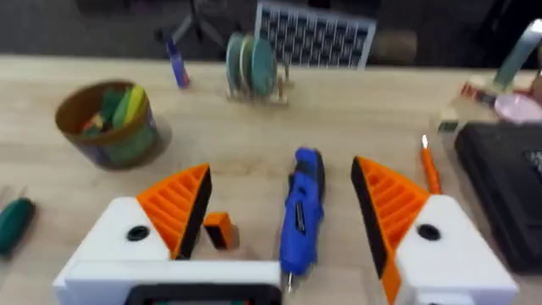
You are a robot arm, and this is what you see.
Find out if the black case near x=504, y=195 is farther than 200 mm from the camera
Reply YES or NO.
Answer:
YES
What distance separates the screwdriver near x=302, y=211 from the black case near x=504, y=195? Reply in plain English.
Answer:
Measured in 3D, the distance from the screwdriver near x=302, y=211 to the black case near x=504, y=195 is 270 mm.
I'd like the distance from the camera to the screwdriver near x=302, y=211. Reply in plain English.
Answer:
The screwdriver near x=302, y=211 is at a depth of 424 mm.
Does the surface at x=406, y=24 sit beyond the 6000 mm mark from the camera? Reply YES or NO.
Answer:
NO
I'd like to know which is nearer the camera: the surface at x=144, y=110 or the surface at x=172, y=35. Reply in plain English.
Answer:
Looking at the surface at x=144, y=110 and the surface at x=172, y=35, what sits nearer the lens is the surface at x=144, y=110.
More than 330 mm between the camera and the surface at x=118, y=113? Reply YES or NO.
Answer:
YES
